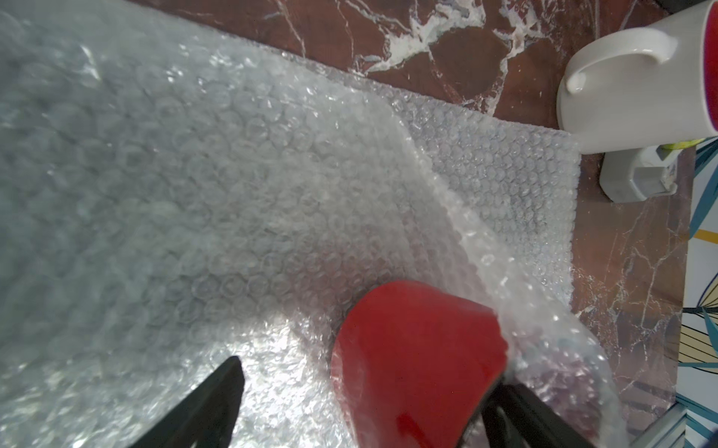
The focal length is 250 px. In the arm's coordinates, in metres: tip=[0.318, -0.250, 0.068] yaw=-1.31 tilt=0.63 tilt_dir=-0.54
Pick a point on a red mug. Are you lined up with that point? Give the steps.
Red mug: at (420, 357)
Where the gripper would land if lowered straight down: (317, 316)
Gap right in the picture ≈ 0.016 m
Gap up in the picture ≈ 0.006 m, ignoring height (the point only appears below the landing spot because of the viewpoint)
Picture right, in the arm's axes = (cos(yaw), sin(yaw)) = (cos(-1.31), sin(-1.31)) = (0.258, -0.966)
Picture up, in the arm's axes = (-sin(yaw), cos(yaw)) = (0.966, 0.258)
Move = gap right × picture right + gap up × picture up = 0.016 × (0.258, -0.966) + 0.006 × (0.966, 0.258) = (0.010, -0.014) m
New position = tip + move = (0.318, -0.250) + (0.010, -0.014) = (0.328, -0.264) m
Length of the move = √(0.010² + (-0.014)²) = 0.017 m
Lined up (within 0.02 m)? 0.017 < 0.02, so yes
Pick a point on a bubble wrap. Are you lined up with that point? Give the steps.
Bubble wrap: at (232, 175)
Where the gripper would land if lowered straight down: (317, 316)
Gap right in the picture ≈ -0.040 m
Gap up in the picture ≈ 0.071 m
Picture right, in the arm's axes = (cos(yaw), sin(yaw)) = (cos(-1.31), sin(-1.31)) = (0.258, -0.966)
Picture up, in the arm's axes = (-sin(yaw), cos(yaw)) = (0.966, 0.258)
Move = gap right × picture right + gap up × picture up = -0.040 × (0.258, -0.966) + 0.071 × (0.966, 0.258) = (0.058, 0.057) m
New position = tip + move = (0.318, -0.250) + (0.058, 0.057) = (0.376, -0.193) m
Length of the move = √(0.058² + 0.057²) = 0.081 m
Lined up (within 0.02 m)? 0.081 ≥ 0.02, so no
